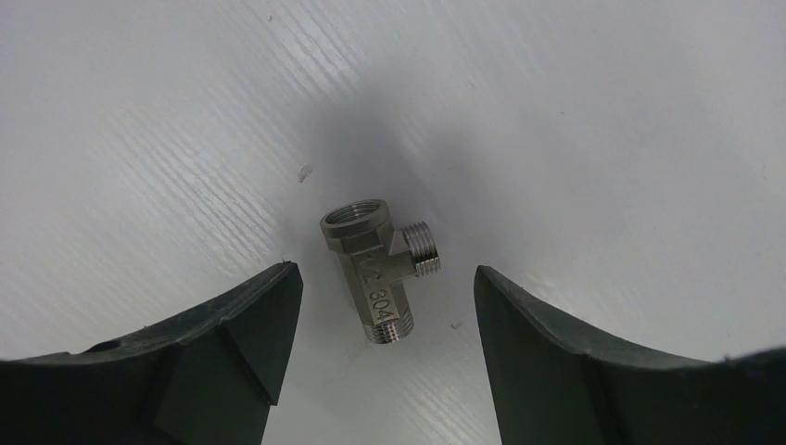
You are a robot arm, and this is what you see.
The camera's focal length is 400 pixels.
Input: From the tips of the fingers, how far is it to the metal fitting at <386, 254>? A rough figure will do. Answer in a sentence.
Output: It's 8 mm.
